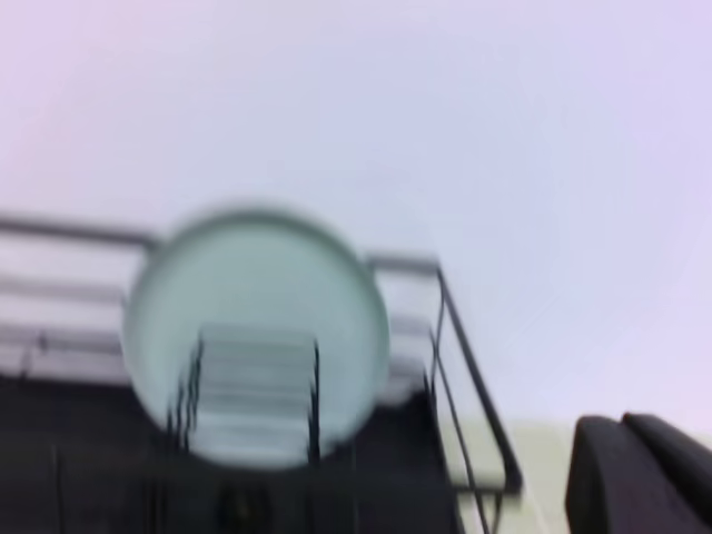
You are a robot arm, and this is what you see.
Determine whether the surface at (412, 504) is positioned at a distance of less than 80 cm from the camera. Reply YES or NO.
YES
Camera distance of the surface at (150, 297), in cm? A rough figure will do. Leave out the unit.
46
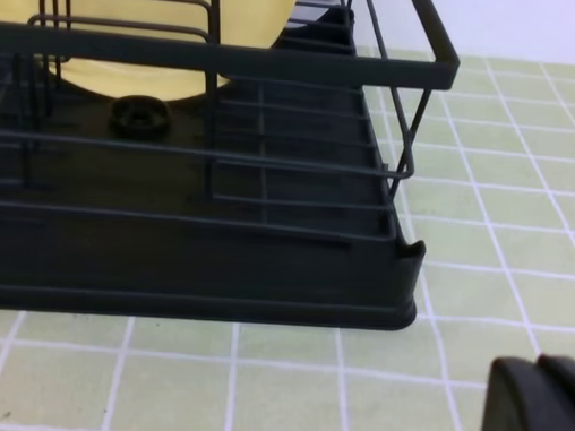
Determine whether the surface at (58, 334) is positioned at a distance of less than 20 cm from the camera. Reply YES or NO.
NO
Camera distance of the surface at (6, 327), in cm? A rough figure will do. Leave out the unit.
29
